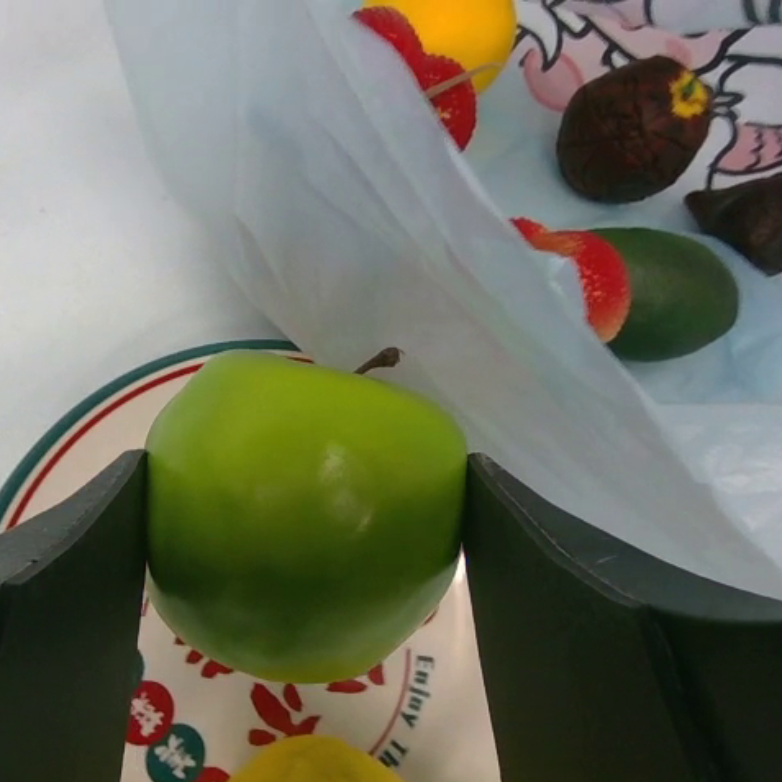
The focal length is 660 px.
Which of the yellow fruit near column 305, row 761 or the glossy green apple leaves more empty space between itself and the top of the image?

the yellow fruit

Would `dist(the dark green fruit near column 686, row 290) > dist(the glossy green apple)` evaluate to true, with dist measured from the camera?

yes

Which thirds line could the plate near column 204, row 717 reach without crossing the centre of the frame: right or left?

left

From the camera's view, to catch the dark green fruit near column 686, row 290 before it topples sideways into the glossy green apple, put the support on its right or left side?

left

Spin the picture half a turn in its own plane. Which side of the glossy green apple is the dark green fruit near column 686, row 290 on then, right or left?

left

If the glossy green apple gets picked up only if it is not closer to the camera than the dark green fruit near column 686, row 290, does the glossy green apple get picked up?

no

